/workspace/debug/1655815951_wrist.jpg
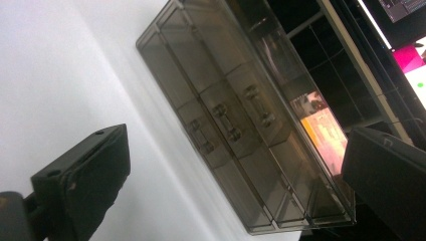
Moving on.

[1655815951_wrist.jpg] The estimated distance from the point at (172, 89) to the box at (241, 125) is seventy-nine millimetres.
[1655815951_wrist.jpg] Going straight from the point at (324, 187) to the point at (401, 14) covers one thousand four hundred twenty-eight millimetres.
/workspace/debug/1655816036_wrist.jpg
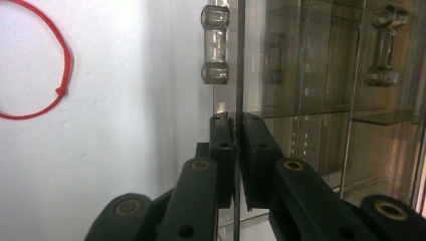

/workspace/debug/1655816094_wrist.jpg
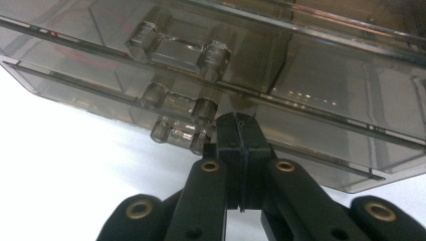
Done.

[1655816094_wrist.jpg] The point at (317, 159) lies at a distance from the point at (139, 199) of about ninety-six millimetres.
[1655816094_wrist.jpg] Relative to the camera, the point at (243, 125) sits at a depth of eighty-six millimetres.
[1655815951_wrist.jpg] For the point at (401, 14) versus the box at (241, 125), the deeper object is the point at (401, 14).
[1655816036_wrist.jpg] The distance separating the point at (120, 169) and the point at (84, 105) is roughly forty-four millimetres.
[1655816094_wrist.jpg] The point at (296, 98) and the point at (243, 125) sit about twenty-four millimetres from each other.
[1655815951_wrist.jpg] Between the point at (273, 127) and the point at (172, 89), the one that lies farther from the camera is the point at (172, 89).
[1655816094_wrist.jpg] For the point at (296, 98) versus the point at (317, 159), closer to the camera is the point at (296, 98).
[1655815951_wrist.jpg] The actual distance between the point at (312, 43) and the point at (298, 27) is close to one hundred forty millimetres.
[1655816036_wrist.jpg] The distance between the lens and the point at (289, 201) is sixty-one millimetres.
